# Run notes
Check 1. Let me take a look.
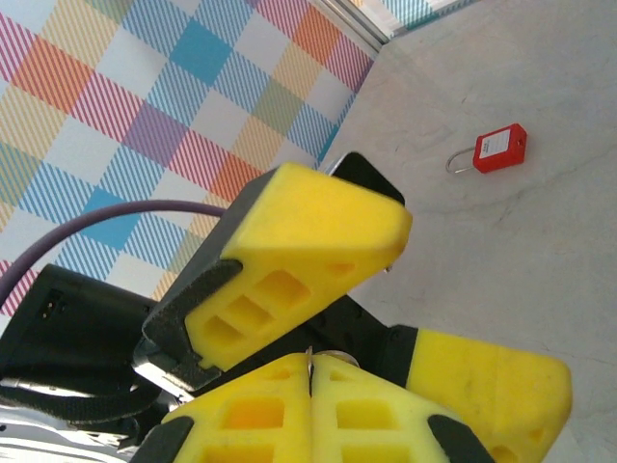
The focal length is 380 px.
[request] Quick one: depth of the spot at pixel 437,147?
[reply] 49.9 cm.
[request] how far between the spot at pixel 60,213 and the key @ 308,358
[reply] 69.9 cm.
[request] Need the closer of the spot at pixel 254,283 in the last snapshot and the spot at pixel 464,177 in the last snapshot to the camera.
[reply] The spot at pixel 254,283 in the last snapshot.
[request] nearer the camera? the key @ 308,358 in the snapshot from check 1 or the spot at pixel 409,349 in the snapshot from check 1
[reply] The key @ 308,358 in the snapshot from check 1.
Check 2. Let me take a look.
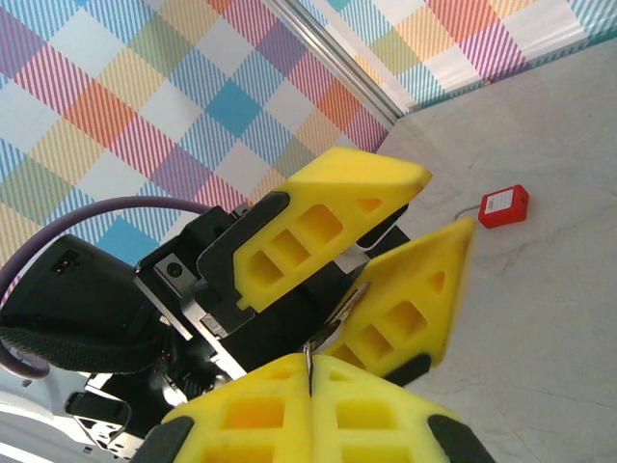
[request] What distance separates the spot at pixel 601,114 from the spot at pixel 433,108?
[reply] 36.6 cm.
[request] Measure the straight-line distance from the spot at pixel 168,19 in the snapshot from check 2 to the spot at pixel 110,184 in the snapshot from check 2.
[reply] 33.3 cm.
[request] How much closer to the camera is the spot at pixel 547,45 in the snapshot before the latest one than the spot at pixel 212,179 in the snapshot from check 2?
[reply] 33.7 cm.
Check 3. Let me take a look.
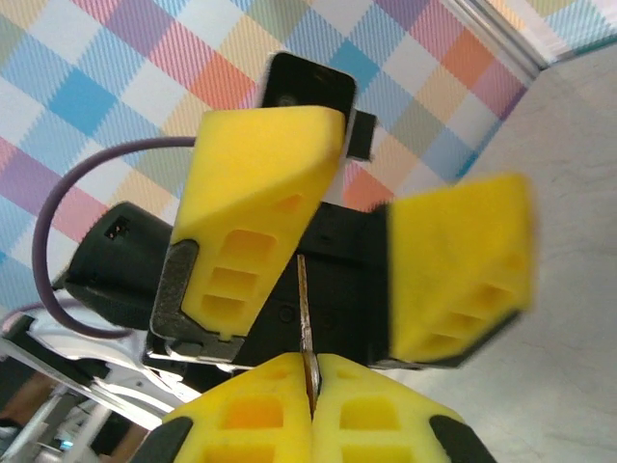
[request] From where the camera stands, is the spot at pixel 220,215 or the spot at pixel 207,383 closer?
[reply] The spot at pixel 220,215.
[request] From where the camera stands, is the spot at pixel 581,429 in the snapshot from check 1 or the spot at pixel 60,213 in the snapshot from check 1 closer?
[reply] The spot at pixel 581,429 in the snapshot from check 1.
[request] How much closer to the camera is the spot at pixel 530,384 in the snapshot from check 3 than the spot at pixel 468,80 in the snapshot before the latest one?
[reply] 33.6 cm.
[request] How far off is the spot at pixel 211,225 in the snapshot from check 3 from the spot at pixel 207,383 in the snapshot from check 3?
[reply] 19.3 cm.
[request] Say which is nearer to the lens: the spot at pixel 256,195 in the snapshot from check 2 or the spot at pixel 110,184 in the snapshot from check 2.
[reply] The spot at pixel 110,184 in the snapshot from check 2.
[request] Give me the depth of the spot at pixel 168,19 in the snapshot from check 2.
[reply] 71.7 cm.
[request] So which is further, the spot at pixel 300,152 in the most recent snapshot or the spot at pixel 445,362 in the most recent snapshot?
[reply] The spot at pixel 445,362 in the most recent snapshot.
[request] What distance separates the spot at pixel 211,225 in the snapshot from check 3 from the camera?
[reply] 7.2 cm.
